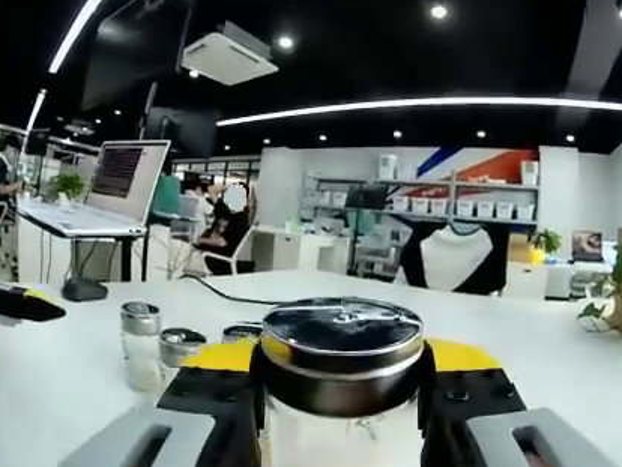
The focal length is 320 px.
Operator: I want to know how far the monitor at <129, 179> is from the camera. (in metres) Just the number.
Robot: 0.77
Operator: I want to know how far the spot at pixel <190, 259> is from the camera. (in metres) Just the number.
Robot: 2.32
Operator: I want to know how far the spot at pixel <263, 126> is from the camera. (in metres) Just the number.
Robot: 5.72
Operator: I want to know how far the spot at pixel <606, 207> is from the camera. (in metres) Just the number.
Robot: 3.23
Operator: I want to know how far the spot at pixel <353, 203> is from the camera. (in metres) Just the number.
Robot: 4.08
